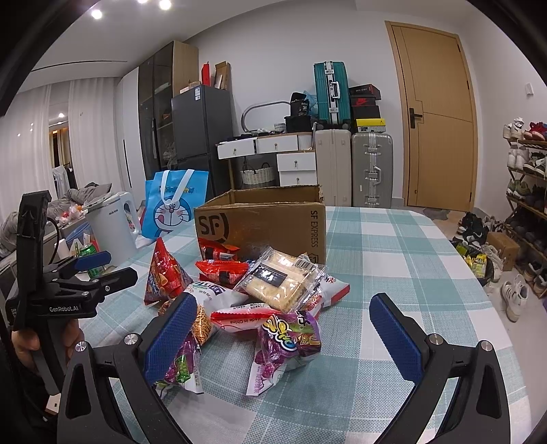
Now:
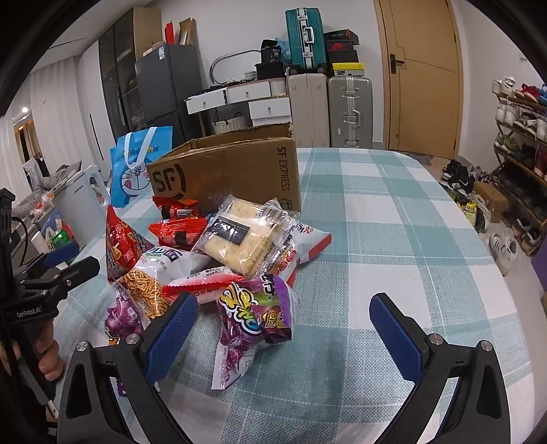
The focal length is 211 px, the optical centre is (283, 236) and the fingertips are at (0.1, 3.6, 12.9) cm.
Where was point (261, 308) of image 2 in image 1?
[296, 333]
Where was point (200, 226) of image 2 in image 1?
[242, 269]
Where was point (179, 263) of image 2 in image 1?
[221, 297]
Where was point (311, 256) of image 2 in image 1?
[332, 302]
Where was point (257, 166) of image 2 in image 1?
[293, 225]
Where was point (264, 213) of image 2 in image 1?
[299, 264]
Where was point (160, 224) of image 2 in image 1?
[206, 263]
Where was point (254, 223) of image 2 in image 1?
[291, 272]
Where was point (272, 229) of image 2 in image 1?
[305, 277]
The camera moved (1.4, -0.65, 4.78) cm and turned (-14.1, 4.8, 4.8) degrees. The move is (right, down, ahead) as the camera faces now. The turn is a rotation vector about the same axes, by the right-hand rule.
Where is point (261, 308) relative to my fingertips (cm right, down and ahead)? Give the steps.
Match in image 1: (296, 333)
Lens distortion: too large to triangulate
Depth by eye ~ 11.6 cm
Right of the camera = (x - centre x) * depth / focal length = (261 - 283) * 11.6 / 211 = -1.2 cm
Down from the camera = (y - centre y) * depth / focal length = (308 - 236) * 11.6 / 211 = 4.0 cm
Offset = (right, down, depth) - fingertips = (-1.2, 4.0, 11.6) - (0.1, 3.6, 12.9) = (-1.3, 0.4, -1.3) cm
Between the fingers? yes
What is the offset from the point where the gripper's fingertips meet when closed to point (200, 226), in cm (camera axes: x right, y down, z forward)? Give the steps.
Match in image 1: (242, 269)
Lens distortion: too large to triangulate
Depth by eye ~ 21.0 cm
Right of the camera ~ -8.8 cm
Down from the camera ~ -1.0 cm
Offset = (right, down, depth) - fingertips = (-8.8, -1.0, 21.0) - (0.1, 3.6, 12.9) = (-8.9, -4.6, 8.1) cm
Between the fingers? no
